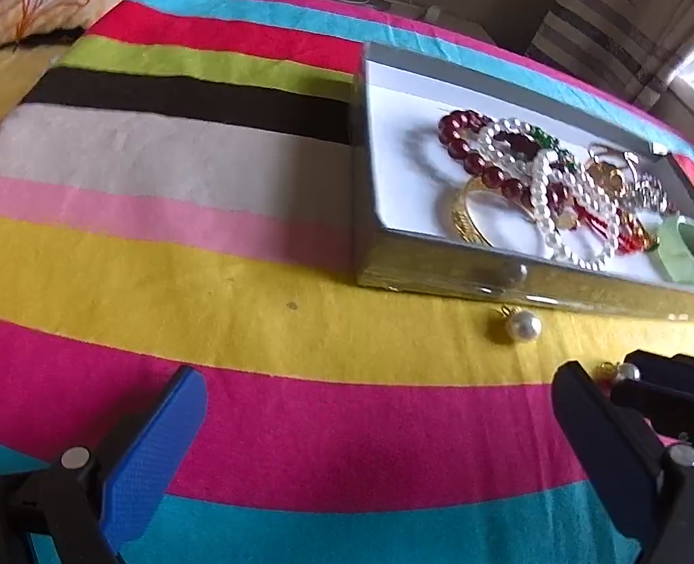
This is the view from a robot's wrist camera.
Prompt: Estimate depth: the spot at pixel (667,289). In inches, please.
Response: Approximately 6.5 inches

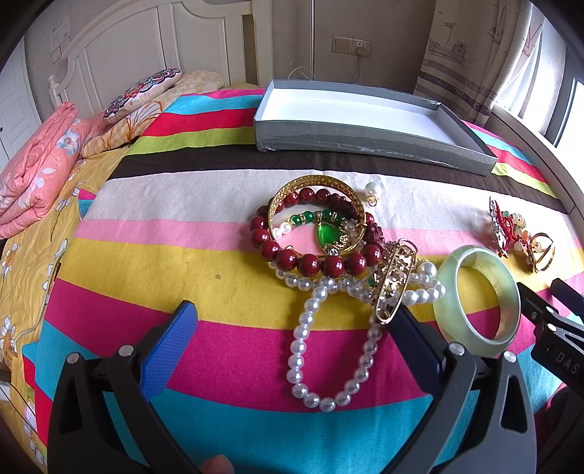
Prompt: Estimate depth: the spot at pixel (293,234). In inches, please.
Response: Approximately 5.7 inches

